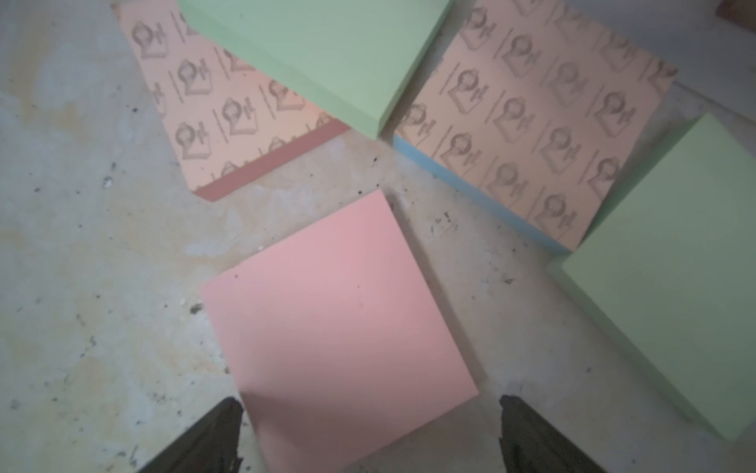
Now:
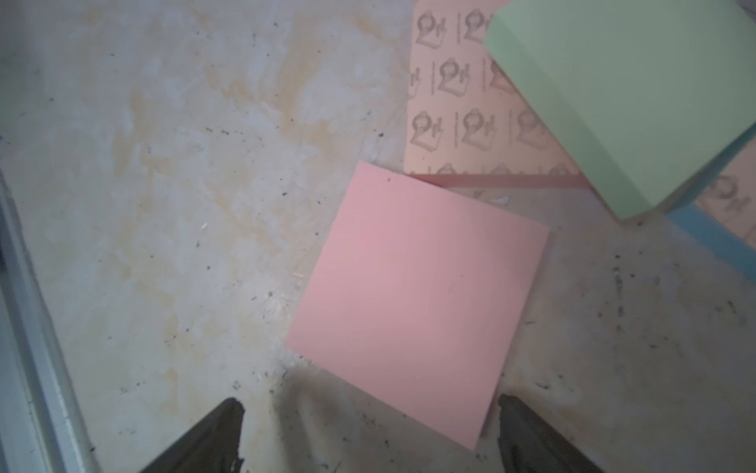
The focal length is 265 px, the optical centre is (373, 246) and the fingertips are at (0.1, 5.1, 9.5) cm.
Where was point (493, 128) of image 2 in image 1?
[252, 109]
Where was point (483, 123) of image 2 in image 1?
[241, 108]
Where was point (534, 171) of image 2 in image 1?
[303, 131]
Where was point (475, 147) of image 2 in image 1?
[244, 134]
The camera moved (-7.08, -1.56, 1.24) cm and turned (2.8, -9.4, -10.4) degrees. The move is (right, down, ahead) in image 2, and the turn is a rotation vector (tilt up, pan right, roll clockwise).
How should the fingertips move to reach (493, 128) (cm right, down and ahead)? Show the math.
Match in image 1: (252, 109)
Lens distortion: small
Without the rotation = (252, 109) rotated by (-2.8, 9.4, 10.4) degrees = (326, 117)
Parallax in x = 326 - 493 = -167 px
Pixels from centre = 326 - 373 = -47 px
Depth = (focal length * move right - pixels from centre * move ahead) / parallax = (265 * (-7.08) - (-47) * 1.24) / (-167) = (-1876.2 - (-58.28)) / (-167) = -1817.92 / (-167) = 10.9 cm
Right of the camera ≈ 5.0 cm
Down from the camera ≈ -4.5 cm
From the fingertips = (right, down, depth) - fingertips = (5.0, -4.5, 10.9) - (0.1, 5.1, 9.5) = (4.9, -9.6, 1.4) cm
Is that point where the fingertips would close? no
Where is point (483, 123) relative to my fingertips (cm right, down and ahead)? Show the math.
Match in image 1: (241, 108)
Lens distortion: small
Without the rotation = (241, 108) rotated by (-2.8, 9.4, 10.4) degrees = (317, 115)
Parallax in x = 317 - 483 = -166 px
Pixels from centre = 317 - 373 = -56 px
Depth = (focal length * move right - pixels from centre * move ahead) / parallax = (265 * (-7.08) - (-56) * 1.24) / (-166) = (-1876.2 - (-69.44)) / (-166) = -1806.76 / (-166) = 10.9 cm
Right of the camera ≈ 4.5 cm
Down from the camera ≈ -4.7 cm
From the fingertips = (right, down, depth) - fingertips = (4.5, -4.7, 10.9) - (0.1, 5.1, 9.5) = (4.4, -9.8, 1.4) cm
Is that point where the fingertips would close? no
